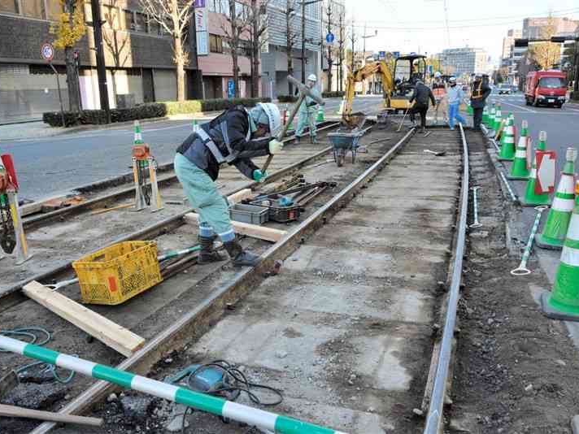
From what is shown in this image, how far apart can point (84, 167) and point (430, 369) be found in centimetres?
1130

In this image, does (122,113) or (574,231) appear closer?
(574,231)

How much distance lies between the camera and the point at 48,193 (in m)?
9.63

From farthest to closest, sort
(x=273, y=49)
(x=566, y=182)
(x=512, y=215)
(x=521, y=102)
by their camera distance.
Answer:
(x=273, y=49) → (x=521, y=102) → (x=512, y=215) → (x=566, y=182)

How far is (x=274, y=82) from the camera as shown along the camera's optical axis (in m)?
61.5

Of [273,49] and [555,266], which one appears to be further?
[273,49]

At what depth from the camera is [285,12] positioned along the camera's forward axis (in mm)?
54561

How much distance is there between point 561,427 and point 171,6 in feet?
116

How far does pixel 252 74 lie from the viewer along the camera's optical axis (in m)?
44.8

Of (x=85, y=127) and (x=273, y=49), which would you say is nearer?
(x=85, y=127)

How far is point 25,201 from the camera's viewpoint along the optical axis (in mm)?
8800

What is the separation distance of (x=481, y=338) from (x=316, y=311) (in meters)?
1.36

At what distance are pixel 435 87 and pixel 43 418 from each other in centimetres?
3278

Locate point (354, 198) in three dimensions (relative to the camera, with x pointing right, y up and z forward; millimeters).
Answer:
(1126, 315, 9068)

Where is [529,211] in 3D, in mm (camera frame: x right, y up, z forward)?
(3552, 78, 7802)

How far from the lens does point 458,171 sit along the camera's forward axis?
38.3 ft

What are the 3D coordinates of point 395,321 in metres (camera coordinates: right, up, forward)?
(0.88, -0.87, 4.39)

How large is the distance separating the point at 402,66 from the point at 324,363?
1126 inches

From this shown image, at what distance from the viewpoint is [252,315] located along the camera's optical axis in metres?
4.56

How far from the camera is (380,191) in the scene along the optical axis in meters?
9.70

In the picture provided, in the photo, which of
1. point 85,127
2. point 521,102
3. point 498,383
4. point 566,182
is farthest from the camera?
point 521,102

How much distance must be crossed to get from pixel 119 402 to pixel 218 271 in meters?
2.40

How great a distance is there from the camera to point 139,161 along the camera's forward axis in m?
8.36
